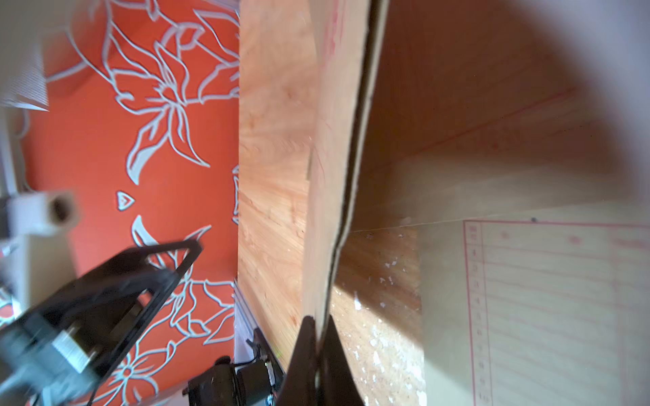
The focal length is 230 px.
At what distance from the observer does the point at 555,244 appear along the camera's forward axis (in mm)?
120

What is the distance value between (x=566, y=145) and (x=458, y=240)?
0.07 meters

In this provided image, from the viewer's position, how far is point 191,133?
0.59m

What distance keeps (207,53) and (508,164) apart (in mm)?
684

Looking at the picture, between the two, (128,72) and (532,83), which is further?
(128,72)

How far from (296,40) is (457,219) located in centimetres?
32.0

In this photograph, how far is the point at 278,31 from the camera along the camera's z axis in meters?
0.39

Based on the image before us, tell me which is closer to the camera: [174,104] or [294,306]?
[294,306]

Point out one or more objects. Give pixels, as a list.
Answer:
- paper (338, 140)

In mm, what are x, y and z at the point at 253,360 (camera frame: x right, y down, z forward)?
(-139, 324, 486)

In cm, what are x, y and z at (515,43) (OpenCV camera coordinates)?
(11.2, -8.1, 12.8)

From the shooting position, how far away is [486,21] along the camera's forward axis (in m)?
0.14

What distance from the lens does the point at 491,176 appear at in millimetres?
140

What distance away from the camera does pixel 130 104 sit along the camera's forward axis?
51.7cm

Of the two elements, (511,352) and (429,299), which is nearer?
(511,352)

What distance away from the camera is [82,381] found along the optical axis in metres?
0.15

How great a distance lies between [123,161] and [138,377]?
0.54 m

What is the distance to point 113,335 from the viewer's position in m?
0.17
